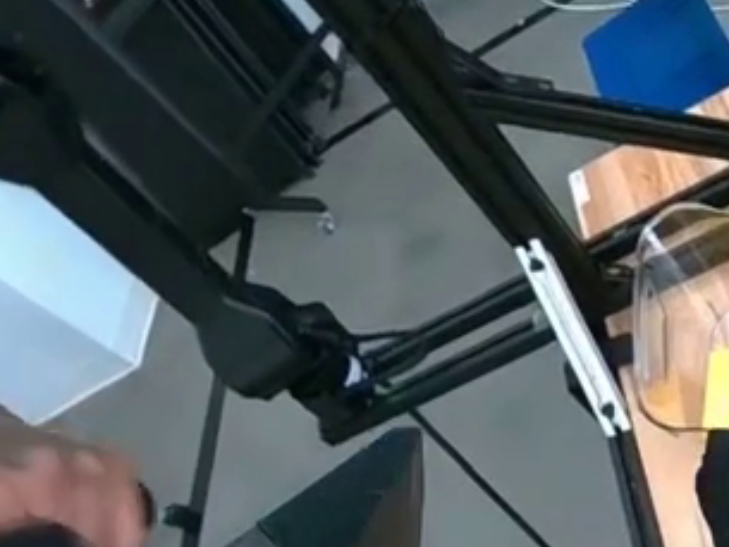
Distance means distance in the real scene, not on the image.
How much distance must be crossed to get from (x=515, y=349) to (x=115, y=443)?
6.950 feet

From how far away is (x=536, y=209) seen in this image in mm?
530

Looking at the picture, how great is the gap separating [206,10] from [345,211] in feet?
2.51

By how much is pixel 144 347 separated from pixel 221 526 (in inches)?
39.27

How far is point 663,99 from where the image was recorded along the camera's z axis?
1068mm

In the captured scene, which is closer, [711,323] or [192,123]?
[711,323]

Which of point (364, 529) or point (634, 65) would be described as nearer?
point (364, 529)

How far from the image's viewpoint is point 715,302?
54.2 centimetres

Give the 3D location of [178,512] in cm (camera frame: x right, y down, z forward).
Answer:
(-46.1, 60.6, 201.6)

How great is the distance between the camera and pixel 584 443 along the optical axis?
1408mm

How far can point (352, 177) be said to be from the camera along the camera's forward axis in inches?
102.99

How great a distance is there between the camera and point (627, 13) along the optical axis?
4.148 ft

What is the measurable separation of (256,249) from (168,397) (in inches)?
22.64

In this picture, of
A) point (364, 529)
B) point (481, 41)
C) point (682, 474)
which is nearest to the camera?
point (364, 529)

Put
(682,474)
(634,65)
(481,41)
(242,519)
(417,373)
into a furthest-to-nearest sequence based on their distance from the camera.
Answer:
(481,41) > (242,519) > (634,65) > (417,373) > (682,474)

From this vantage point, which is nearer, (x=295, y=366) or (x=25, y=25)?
(x=295, y=366)

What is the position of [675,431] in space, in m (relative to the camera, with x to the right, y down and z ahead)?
(0.214, 0.108, 0.501)

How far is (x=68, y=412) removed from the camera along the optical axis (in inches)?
111.64

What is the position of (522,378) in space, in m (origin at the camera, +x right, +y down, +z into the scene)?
(0.338, 0.224, 1.611)

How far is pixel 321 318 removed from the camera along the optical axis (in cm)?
66.9

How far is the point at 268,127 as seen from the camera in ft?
8.87

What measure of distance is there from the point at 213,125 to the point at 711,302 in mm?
2196

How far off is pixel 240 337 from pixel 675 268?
1.120ft
